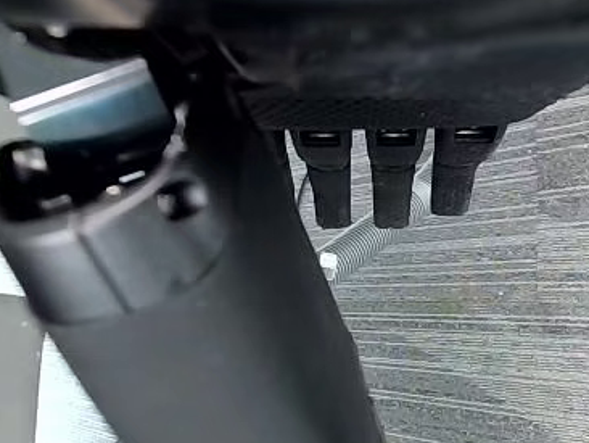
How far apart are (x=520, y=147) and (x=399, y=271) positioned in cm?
24.7

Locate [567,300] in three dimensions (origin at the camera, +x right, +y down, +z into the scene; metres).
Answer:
(0.337, 0.098, 0.563)

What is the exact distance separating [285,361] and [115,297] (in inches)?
0.76

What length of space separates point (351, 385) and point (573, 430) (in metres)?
0.62

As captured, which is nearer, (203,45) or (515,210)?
(203,45)

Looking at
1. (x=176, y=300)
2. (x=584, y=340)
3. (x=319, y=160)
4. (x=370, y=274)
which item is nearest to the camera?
(x=176, y=300)

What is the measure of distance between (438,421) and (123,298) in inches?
27.62

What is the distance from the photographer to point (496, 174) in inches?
25.48

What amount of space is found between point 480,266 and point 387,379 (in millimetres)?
226

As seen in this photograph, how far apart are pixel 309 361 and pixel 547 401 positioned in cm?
62.8

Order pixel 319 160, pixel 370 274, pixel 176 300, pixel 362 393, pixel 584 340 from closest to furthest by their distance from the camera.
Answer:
pixel 176 300
pixel 362 393
pixel 319 160
pixel 584 340
pixel 370 274

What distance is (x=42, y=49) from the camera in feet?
0.17

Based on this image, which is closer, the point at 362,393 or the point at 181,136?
the point at 181,136

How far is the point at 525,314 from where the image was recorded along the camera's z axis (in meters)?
0.59

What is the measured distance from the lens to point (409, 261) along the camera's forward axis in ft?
2.37

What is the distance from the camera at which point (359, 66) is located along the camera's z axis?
0.05 m

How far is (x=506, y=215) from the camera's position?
0.63 m

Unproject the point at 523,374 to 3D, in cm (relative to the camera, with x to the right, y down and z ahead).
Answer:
(29.4, 19.8, 58.4)

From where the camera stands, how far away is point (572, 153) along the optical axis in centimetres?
58.3

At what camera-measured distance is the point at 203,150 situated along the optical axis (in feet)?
0.16

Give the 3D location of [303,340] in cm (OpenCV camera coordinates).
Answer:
(0.1, 1.4, 5.7)

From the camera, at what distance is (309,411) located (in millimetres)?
59

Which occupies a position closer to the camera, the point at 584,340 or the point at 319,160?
the point at 319,160
